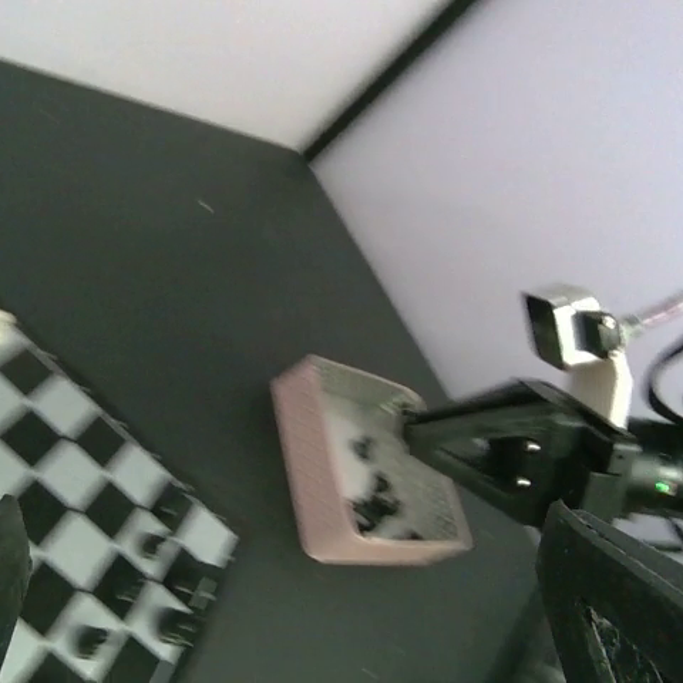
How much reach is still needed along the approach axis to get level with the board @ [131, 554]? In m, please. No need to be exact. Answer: That'd be 0.17 meters.
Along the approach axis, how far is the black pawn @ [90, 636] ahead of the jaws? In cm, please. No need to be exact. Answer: About 12 centimeters.
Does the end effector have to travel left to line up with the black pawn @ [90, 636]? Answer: yep
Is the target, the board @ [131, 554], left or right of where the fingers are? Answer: left
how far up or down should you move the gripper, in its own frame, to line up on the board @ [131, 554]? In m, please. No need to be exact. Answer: You'd move 0.18 meters down.
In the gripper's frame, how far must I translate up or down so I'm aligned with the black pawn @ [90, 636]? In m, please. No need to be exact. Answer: It's 0.19 meters down in the gripper's frame.
